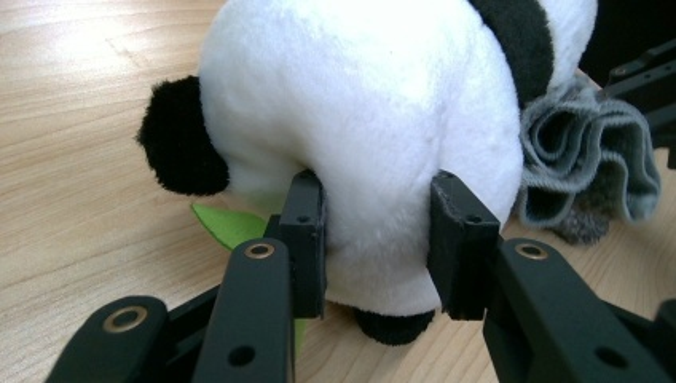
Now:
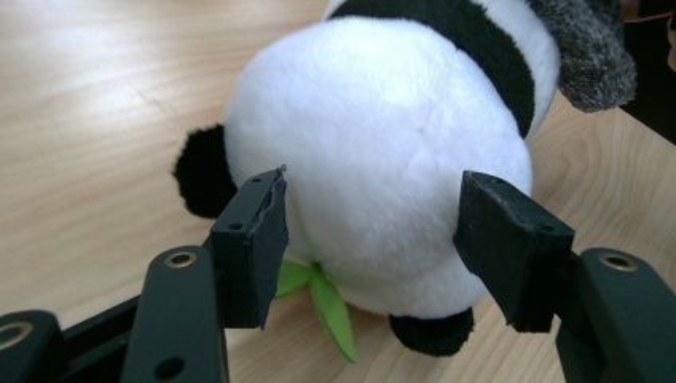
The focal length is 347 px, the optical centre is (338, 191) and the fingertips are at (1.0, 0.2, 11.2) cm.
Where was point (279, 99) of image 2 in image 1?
[272, 68]
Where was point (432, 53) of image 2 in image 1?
[456, 30]
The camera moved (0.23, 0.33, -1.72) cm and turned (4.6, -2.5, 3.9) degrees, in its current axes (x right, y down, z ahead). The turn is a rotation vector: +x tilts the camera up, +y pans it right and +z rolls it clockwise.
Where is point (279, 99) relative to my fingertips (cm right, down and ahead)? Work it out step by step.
Match in image 1: (272, 68)
Lens distortion: small
With the camera's turn undone = (272, 68) rotated by (-4.6, 2.5, -3.9) degrees = (282, 103)
Parallax in y = 103 - 99 = 4 px, too small to triangulate
Depth by eye ~ 13.3 cm
Right of the camera = (x - centre x) * depth / focal length = (279 - 338) * 13.3 / 347 = -2.3 cm
Down from the camera = (y - centre y) * depth / focal length = (99 - 191) * 13.3 / 347 = -3.5 cm
Offset = (right, down, depth) - fingertips = (-2.3, -3.5, 13.3) - (1.0, 0.2, 11.2) = (-3.3, -3.7, 2.1) cm
Between the fingers? no
